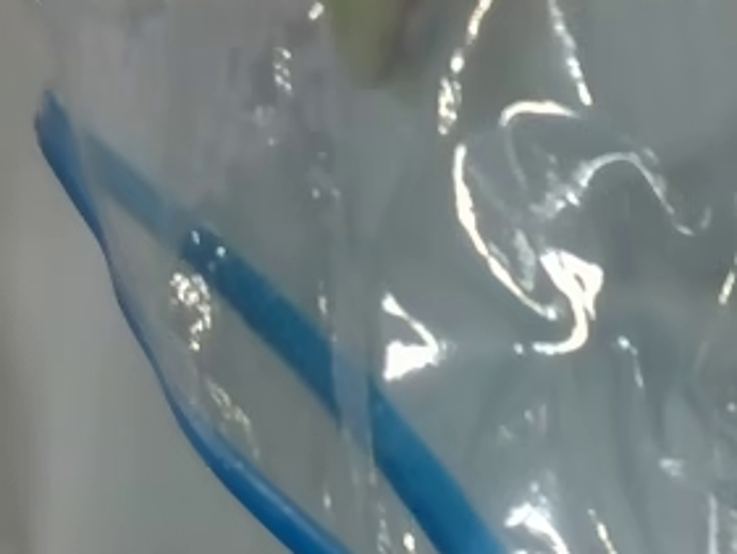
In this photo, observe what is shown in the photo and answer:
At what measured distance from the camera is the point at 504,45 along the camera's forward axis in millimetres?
301

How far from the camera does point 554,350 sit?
275 millimetres

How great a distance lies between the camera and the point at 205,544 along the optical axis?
17.89 inches

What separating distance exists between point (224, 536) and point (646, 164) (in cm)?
22.4

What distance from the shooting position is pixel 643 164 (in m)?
0.255

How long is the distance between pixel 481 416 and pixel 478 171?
0.048 metres

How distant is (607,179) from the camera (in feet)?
0.868

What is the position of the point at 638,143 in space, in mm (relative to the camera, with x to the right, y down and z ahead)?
(44, -22, 257)

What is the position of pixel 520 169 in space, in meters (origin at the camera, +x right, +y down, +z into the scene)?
(0.028, -0.020, 0.291)

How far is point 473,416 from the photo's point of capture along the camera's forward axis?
293 millimetres

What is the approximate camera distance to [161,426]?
19.66 inches

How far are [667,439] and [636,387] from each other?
12 millimetres

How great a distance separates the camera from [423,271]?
31.8cm

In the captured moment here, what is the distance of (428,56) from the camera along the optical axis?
327 millimetres

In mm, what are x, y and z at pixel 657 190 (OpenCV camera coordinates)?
(46, -14, 250)

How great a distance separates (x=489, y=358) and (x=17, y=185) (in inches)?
17.62
